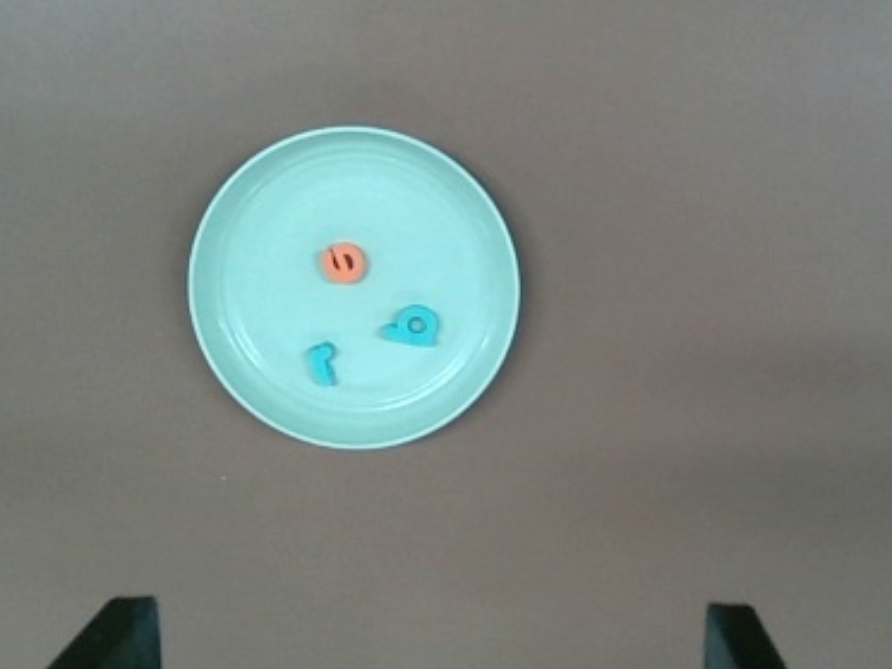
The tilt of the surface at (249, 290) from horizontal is 12°.
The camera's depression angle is 77°.
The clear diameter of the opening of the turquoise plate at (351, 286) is 19 cm.
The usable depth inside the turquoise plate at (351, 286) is 2 cm.
